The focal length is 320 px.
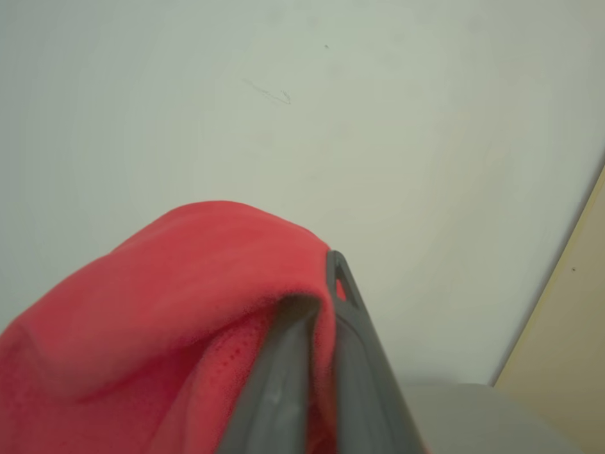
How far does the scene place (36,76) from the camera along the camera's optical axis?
0.439 m

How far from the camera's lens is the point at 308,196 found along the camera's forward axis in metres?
0.573

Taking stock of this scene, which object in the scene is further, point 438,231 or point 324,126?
point 438,231

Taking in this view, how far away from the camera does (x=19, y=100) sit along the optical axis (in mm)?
441

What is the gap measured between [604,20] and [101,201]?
994 millimetres

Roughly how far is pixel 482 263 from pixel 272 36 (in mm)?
645

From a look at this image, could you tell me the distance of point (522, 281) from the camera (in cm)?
77.1

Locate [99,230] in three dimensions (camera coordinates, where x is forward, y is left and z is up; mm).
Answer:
(509, 311, -6)

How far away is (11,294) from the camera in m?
0.499

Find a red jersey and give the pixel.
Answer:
(167, 317)

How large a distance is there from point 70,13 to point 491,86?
0.676 metres

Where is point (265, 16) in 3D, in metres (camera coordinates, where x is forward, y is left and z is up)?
(0.480, 0.054, 0.304)

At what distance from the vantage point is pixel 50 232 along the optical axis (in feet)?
1.616

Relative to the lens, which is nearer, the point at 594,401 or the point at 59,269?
the point at 59,269

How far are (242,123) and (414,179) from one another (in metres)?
0.335

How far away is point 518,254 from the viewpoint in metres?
0.743

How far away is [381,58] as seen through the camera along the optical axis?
53.6 cm

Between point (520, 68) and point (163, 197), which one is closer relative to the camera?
point (163, 197)
